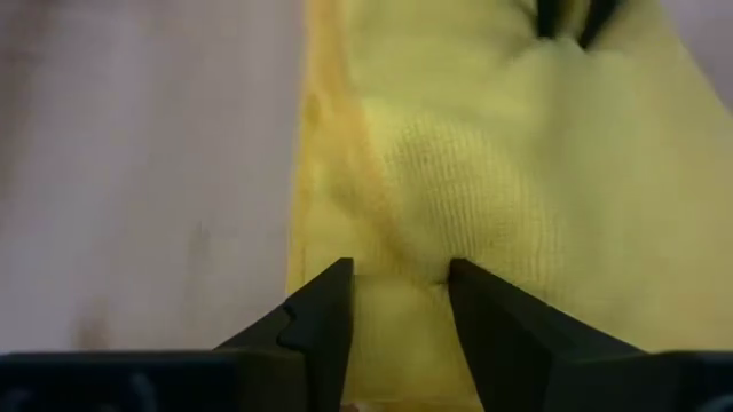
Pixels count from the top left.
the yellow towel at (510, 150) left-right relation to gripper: right
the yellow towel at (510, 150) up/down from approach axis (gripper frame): 3 centimeters up
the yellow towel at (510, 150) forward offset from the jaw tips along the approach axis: 2 centimeters
